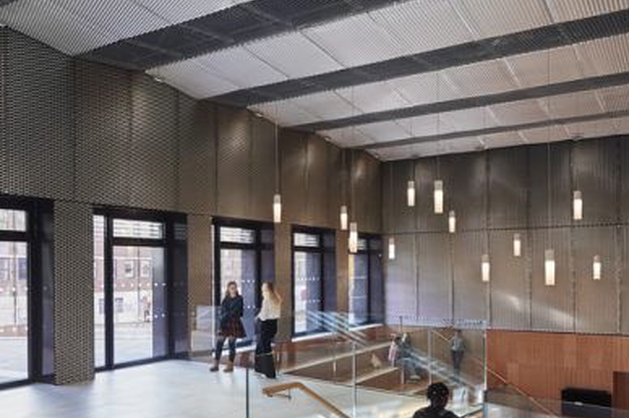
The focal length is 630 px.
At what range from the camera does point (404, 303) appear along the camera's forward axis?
15.5 metres

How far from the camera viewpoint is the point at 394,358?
8.09 meters

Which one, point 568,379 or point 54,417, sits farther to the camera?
point 568,379

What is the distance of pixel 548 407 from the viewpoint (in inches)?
127

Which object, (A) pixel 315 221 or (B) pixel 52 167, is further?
(A) pixel 315 221

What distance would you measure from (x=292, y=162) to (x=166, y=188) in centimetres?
356

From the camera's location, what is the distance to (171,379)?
29.4 feet

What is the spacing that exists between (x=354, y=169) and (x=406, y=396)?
8790 millimetres

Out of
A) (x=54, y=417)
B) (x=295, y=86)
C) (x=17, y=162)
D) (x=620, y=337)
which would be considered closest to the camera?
(x=54, y=417)

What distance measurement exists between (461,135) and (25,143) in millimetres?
8572

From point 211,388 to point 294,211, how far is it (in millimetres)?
5412

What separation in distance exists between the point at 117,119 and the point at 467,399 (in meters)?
6.45

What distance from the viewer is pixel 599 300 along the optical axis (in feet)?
42.9

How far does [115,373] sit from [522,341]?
28.5ft

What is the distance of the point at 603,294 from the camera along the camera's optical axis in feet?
42.9

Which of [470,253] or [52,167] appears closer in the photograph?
[52,167]

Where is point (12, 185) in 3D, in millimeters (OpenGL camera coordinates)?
(-3829, 278, -8097)

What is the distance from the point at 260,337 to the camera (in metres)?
9.63

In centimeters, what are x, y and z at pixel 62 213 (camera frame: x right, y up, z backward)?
(-346, -8, -874)

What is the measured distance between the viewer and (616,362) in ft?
41.2

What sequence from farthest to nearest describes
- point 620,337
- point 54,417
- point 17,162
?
point 620,337, point 17,162, point 54,417

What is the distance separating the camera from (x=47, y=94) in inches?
338

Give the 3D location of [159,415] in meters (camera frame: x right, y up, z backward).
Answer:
(-1.71, -2.30, -6.85)
